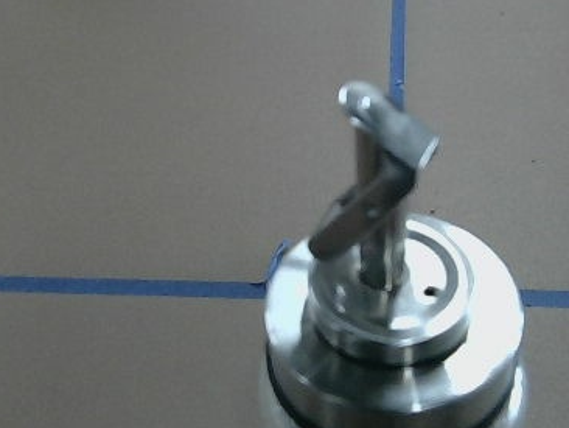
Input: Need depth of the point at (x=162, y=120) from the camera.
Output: 463 mm
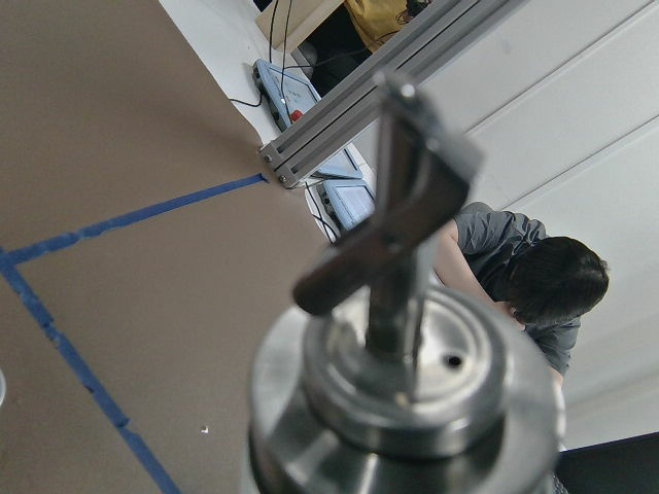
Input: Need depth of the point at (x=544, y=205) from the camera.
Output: 2313 mm
